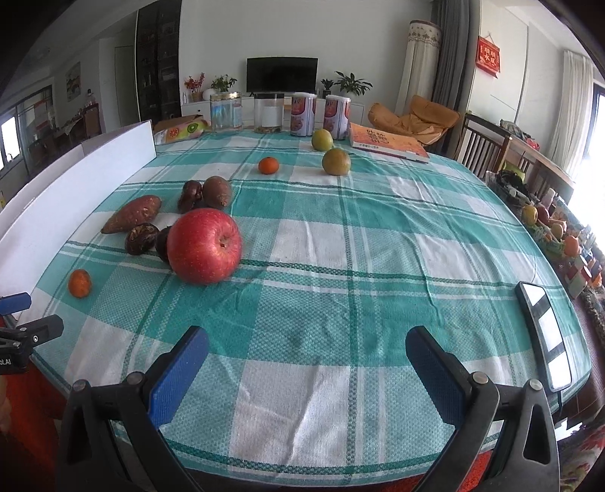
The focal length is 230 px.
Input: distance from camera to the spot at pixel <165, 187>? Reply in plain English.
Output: The distance from the camera to the spot at pixel <165, 187> is 33.8 cm.
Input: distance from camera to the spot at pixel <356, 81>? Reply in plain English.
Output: The distance from the camera to the spot at pixel <356, 81> is 216.8 cm.
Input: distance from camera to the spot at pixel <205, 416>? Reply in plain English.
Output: The distance from the camera to the spot at pixel <205, 416> is 12.2 cm.
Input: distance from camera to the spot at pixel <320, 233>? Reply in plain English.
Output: The distance from the camera to the spot at pixel <320, 233> is 26.9 cm.
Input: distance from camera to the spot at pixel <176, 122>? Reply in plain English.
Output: The distance from the camera to the spot at pixel <176, 122> is 221.9 cm.
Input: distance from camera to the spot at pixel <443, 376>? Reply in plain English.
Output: The distance from the camera to the spot at pixel <443, 376> is 6.8 cm.
